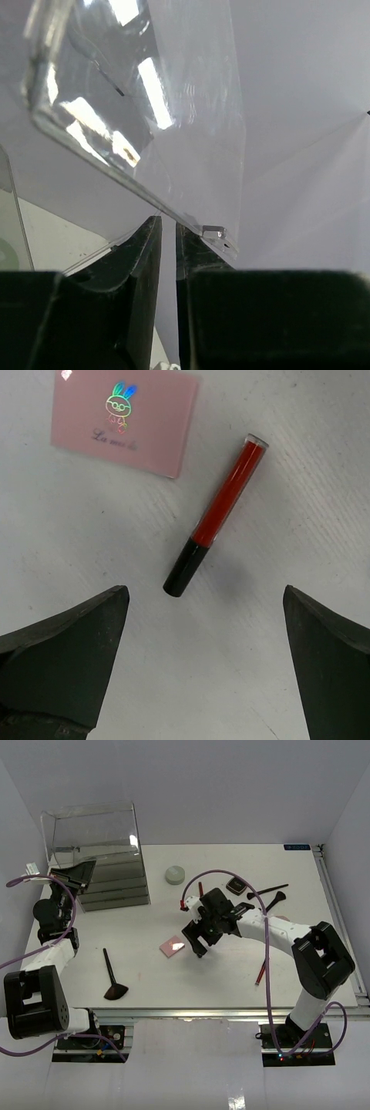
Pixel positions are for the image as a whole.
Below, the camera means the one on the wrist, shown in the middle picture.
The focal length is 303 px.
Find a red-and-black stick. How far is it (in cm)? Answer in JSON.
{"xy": [217, 517], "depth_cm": 17.0}
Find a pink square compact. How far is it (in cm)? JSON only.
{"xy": [125, 420], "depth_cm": 16.0}
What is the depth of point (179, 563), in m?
0.183
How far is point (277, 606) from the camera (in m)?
0.195
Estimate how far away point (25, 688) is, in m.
0.071
